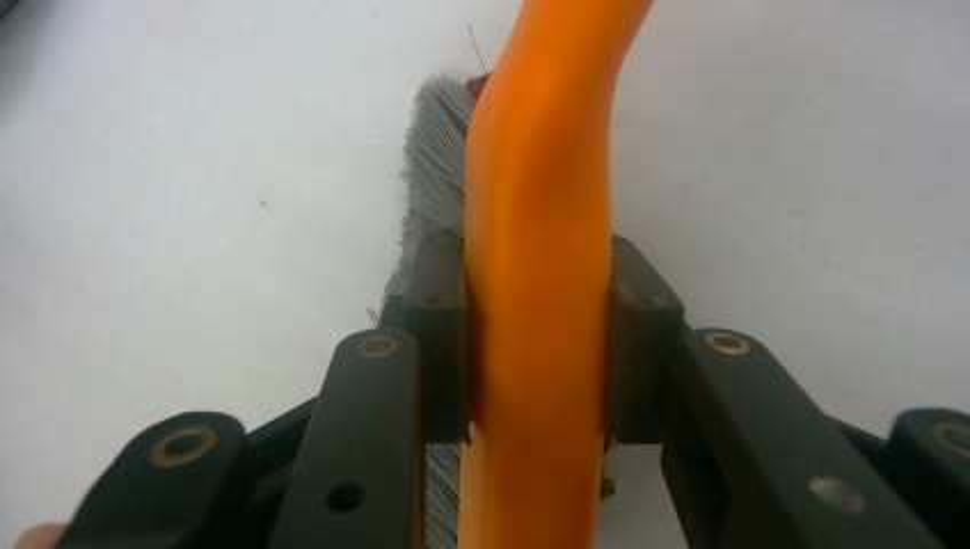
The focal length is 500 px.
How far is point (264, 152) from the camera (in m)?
0.157
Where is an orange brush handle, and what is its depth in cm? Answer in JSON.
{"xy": [536, 200], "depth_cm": 7.2}
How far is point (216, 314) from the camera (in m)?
0.167
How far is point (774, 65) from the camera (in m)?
0.107
